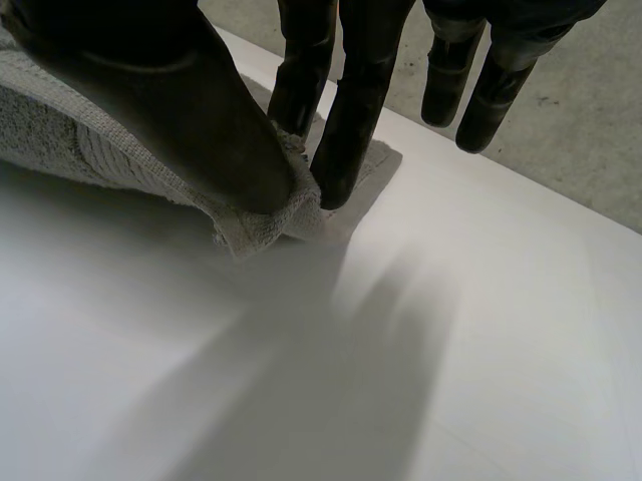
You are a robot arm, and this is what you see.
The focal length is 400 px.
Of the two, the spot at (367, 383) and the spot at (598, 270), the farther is the spot at (598, 270).
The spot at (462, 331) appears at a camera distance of 27.1 cm.
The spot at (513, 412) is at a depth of 23.2 cm.
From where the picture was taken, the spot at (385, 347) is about 24.3 cm away.
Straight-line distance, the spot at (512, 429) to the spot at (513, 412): 1.2 cm.
